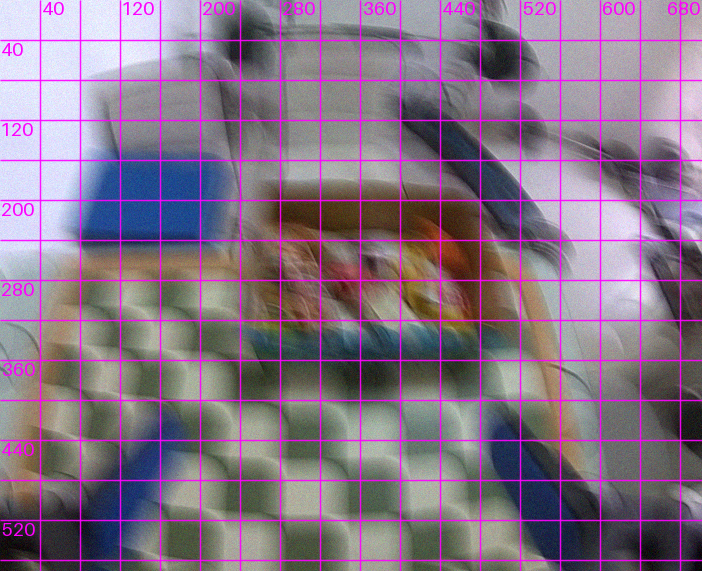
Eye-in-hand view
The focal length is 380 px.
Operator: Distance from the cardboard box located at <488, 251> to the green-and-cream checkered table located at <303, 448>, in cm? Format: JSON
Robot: {"estimate_cm": 36.5}
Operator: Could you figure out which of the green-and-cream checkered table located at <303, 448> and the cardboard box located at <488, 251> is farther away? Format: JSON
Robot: {"estimate": "cardboard box"}
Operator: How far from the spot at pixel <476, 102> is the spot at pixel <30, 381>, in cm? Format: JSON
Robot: {"estimate_cm": 247.3}
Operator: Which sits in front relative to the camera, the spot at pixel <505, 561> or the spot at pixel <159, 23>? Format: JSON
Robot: {"estimate": "spot at pixel <505, 561>"}
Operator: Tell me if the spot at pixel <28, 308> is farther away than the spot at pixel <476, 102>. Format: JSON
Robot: {"estimate": false}
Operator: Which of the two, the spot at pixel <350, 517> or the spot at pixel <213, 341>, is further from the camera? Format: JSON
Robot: {"estimate": "spot at pixel <213, 341>"}
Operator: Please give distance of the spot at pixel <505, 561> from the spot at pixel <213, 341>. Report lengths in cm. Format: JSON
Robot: {"estimate_cm": 51.0}
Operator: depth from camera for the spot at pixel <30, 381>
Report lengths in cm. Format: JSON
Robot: {"estimate_cm": 43.5}
